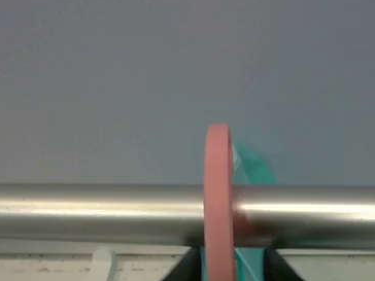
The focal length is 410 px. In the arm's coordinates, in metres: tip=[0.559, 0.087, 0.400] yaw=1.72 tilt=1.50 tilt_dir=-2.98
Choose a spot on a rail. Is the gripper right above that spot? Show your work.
Rail: at (54, 211)
Where the gripper would land: (233, 247)
Offset right in the picture ≈ -0.051 m
Offset up in the picture ≈ -0.003 m
Picture right, in the arm's axes = (cos(yaw), sin(yaw)) = (cos(1.72), sin(1.72)) = (-0.149, 0.989)
Picture up, in the arm's axes = (-sin(yaw), cos(yaw)) = (-0.989, -0.149)
Move = offset right × picture right + offset up × picture up = -0.051 × (-0.149, 0.989) + (-0.003) × (-0.989, -0.149) = (0.011, -0.050) m
Goal = tip + move = (0.559, 0.087) + (0.011, -0.050) = (0.570, 0.037) m
Length of the move = √(0.011² + (-0.050)²) = 0.051 m
Lined up (within 0.02 m)? 0.051 ≥ 0.02, so no
